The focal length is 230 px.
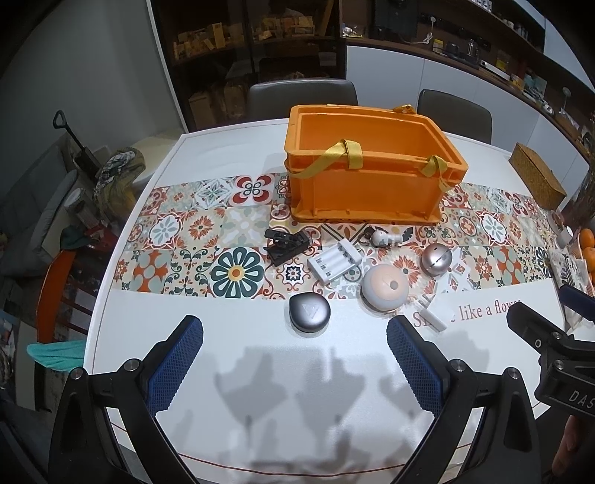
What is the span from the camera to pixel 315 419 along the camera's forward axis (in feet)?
0.78

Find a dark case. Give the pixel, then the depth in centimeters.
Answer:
(309, 311), 29.3 centimeters

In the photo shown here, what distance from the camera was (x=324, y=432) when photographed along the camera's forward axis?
0.746 ft

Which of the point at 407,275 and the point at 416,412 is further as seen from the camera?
the point at 407,275

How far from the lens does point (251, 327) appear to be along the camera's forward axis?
1.026ft

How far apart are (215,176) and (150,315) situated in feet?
1.13

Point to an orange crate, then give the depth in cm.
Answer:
(366, 188), 34.0 cm

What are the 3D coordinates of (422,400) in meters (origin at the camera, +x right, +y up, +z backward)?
(0.051, -0.059, -0.067)

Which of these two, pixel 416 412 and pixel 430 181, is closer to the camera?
pixel 416 412

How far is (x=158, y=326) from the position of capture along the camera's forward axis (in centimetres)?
31.6

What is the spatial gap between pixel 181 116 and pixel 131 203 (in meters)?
0.55

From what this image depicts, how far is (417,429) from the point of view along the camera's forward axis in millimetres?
211

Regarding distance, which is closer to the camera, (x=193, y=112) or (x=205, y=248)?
(x=205, y=248)

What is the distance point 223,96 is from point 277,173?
36.35 inches

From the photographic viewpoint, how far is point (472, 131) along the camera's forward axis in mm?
588

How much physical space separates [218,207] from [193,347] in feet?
1.28

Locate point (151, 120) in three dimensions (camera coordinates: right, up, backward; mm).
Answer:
(-1037, 963, -1206)

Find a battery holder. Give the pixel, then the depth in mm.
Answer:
(335,261), 354 mm

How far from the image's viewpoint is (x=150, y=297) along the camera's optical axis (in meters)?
0.34

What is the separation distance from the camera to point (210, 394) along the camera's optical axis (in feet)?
0.85
